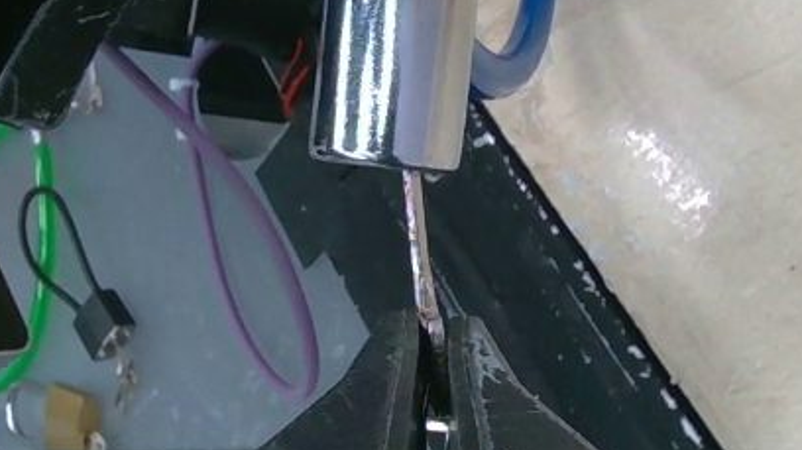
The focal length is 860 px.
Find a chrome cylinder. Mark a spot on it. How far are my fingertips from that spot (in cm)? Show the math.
Where the fingertips would meet: pixel (437, 342), depth: about 14.8 cm
Chrome cylinder: pixel (400, 16), depth: about 12.6 cm
Forward = object depth - fingertip depth = 12.6 - 14.8 = -2.2 cm
Right of the fingertips: about -0.5 cm
Down from the fingertips: about -5.2 cm
Distance = sqrt(forward^2 + right^2 + down^2) = sqrt((-2.2)^2 + (-0.5)^2 + (-5.2)^2) = 5.7 cm
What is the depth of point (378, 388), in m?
0.102
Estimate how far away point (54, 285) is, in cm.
57.3
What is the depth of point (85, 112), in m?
0.574
